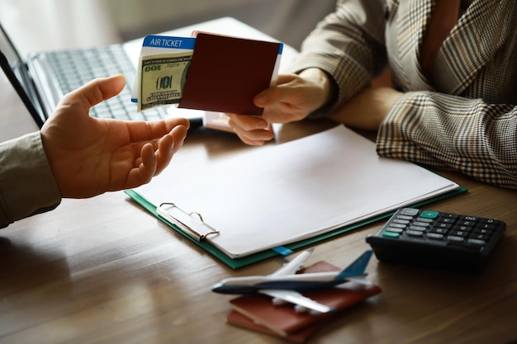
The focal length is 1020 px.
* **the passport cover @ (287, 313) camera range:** 82 centimeters
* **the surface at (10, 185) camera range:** 96 centimeters
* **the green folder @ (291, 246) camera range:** 92 centimeters
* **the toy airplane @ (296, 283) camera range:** 84 centimeters
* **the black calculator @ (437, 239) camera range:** 87 centimeters
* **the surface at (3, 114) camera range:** 116 centimeters
